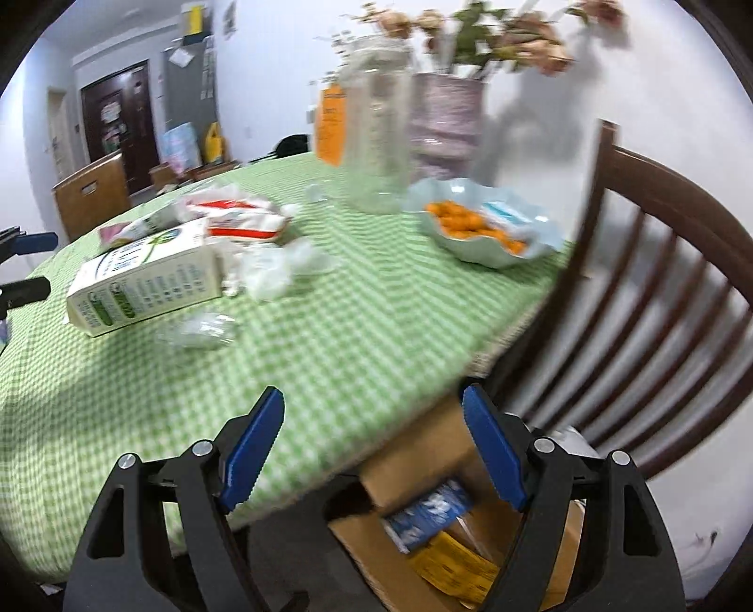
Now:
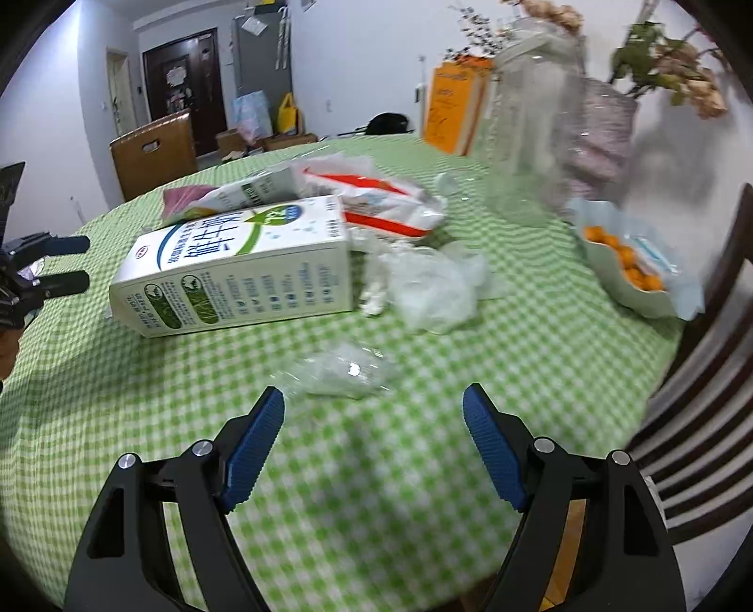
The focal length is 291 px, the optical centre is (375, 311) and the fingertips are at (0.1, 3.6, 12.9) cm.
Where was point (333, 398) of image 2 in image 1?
[199, 350]
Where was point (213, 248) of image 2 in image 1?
[127, 263]
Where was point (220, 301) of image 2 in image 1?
[134, 299]
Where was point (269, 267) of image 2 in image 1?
[159, 270]
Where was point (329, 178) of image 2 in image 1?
[204, 206]
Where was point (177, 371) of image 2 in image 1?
[111, 358]
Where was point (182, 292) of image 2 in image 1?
[111, 295]
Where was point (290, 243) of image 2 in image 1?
[169, 253]
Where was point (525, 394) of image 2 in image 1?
[336, 335]
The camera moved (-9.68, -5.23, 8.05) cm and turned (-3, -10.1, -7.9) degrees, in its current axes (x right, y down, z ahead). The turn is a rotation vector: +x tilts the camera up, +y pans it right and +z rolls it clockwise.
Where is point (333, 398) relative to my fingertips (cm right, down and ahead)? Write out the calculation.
Same point in image 1: (199, 350)
Lens distortion: significant, but it mostly cancels in the depth
With the camera's turn undone = (199, 350) rotated by (3, 10.1, 7.9) degrees = (261, 313)
Parallax in y = 313 - 398 = -85 px
Pixels from centre = 313 - 311 = 2 px
Depth = (focal length × move down - pixels from centre × move ahead) / parallax = (291 × (-5.23) - 2 × 8.05) / (-85) = (-1521.93 - 16.1) / (-85) = -1538.03 / (-85) = 18.1 cm
Right of the camera ≈ -2.7 cm
Down from the camera ≈ 5.7 cm
From the fingertips = (right, down, depth) - fingertips = (-2.7, 5.7, 18.1) - (0.1, 3.6, 12.9) = (-2.8, 2.1, 5.2) cm
Would the fingertips close on that exact spot? no
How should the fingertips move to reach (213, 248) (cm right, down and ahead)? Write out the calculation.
Same point in image 1: (127, 263)
Lens distortion: too large to triangulate
Estimated depth ≈ 17.8 cm
Right of the camera ≈ -11.4 cm
Down from the camera ≈ -4.4 cm
From the fingertips = (right, down, depth) - fingertips = (-11.4, -4.4, 17.8) - (0.1, 3.6, 12.9) = (-11.5, -8.0, 4.9) cm
Would the fingertips close on that exact spot? no
